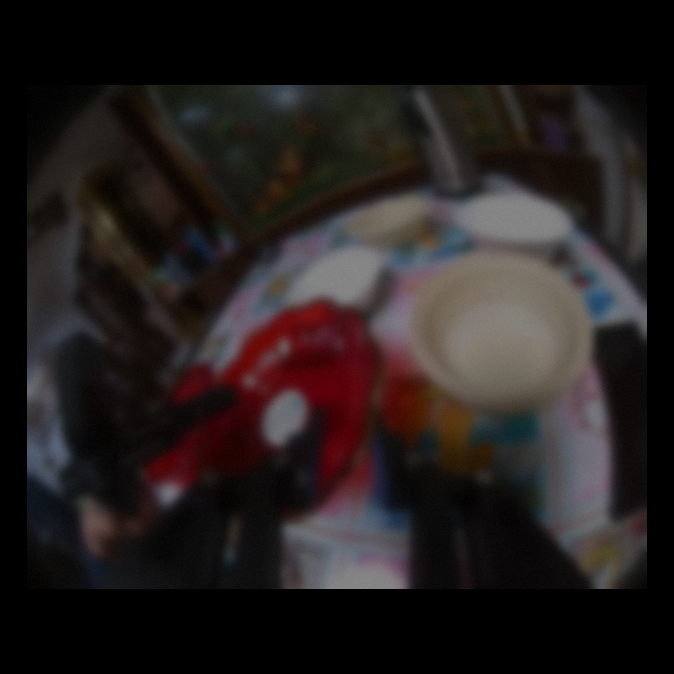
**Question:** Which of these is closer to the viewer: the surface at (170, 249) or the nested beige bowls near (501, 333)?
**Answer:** The nested beige bowls near (501, 333) sits closer.

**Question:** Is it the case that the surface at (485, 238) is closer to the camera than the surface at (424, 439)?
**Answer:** No

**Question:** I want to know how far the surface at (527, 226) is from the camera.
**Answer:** Approximately 21.2 cm.

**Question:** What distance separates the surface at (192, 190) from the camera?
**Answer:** Depth: 119.9 cm.

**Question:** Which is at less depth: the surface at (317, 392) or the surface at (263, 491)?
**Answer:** The surface at (263, 491) is nearer the lens.

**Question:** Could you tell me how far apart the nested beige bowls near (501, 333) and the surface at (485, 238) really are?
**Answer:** It comes to 9.8 cm.

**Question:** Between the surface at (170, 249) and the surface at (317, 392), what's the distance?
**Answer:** The distance is about 226.6 cm.

